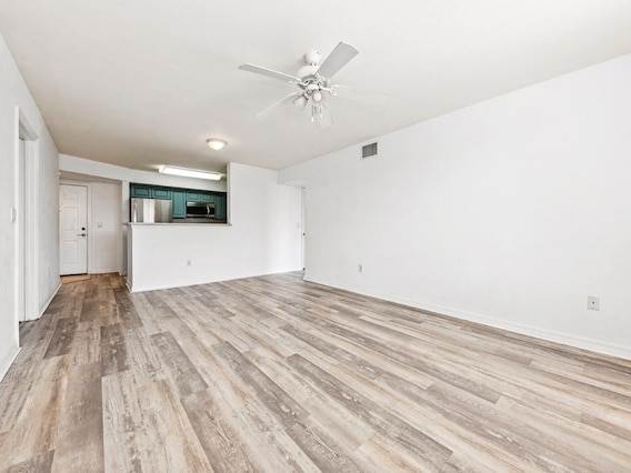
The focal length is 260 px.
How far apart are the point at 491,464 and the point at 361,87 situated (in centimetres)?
278

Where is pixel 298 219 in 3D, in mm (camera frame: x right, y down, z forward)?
(-435, -426, 6404)

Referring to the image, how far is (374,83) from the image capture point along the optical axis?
2.42m

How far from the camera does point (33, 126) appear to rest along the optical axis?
8.67ft

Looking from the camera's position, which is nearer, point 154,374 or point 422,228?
point 154,374

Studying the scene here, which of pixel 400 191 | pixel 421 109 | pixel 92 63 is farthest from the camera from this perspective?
pixel 400 191

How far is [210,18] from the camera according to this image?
5.49 ft

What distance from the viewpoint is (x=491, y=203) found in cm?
278

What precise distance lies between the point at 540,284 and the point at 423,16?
2.48 meters

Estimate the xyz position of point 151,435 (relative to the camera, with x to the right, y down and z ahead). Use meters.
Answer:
(-0.79, 0.96, 1.24)

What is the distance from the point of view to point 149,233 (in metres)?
4.32

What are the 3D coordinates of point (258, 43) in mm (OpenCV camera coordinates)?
(-422, -1413, 1899)

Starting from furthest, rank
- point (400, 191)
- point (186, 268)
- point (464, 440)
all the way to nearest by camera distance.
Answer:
1. point (186, 268)
2. point (400, 191)
3. point (464, 440)

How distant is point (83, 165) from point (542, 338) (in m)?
7.38

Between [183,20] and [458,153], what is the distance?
2.87 meters

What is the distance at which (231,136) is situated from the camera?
3.80m

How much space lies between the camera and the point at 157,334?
7.96ft

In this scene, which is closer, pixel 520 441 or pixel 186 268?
pixel 520 441

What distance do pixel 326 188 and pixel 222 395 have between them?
375cm

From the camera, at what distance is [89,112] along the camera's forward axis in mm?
3010

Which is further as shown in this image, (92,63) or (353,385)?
(92,63)

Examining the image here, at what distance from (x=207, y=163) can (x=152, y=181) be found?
5.20 feet

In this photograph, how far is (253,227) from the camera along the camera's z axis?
18.4 feet
